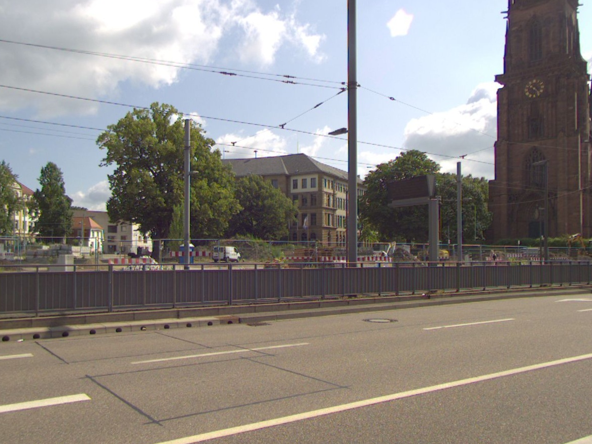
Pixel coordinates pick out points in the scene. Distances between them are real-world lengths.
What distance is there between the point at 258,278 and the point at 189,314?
2209mm

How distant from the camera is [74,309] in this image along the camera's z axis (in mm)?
9323

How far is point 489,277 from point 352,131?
7.60 metres

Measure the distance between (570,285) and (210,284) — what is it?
15.4 m

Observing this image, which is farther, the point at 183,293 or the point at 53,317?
the point at 183,293

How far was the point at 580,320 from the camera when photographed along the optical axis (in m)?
10.7

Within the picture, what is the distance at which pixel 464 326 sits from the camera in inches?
385

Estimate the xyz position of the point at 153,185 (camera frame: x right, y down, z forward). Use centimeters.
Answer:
(-1821, -444, 6232)

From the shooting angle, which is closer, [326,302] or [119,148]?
[326,302]

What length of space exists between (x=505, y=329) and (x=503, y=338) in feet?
3.95

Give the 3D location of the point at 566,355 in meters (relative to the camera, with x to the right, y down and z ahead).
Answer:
(3.49, 1.68, 7.01)

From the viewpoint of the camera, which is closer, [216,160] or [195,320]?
[195,320]

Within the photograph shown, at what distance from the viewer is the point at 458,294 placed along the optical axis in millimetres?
15911

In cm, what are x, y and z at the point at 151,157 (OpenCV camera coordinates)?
(-1953, -843, 6567)

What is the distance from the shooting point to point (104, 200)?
65.7 meters

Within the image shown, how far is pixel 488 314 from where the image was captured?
11.8 meters

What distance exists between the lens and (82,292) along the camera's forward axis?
943 cm

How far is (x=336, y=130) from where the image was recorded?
14720mm

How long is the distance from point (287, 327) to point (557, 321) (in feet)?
17.4

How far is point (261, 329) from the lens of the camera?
9.41 m

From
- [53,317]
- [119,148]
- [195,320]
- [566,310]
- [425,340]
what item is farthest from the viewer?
[119,148]

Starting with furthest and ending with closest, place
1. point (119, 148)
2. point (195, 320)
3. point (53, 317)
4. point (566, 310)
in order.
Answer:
point (119, 148)
point (566, 310)
point (195, 320)
point (53, 317)

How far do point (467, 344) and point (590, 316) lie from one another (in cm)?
514
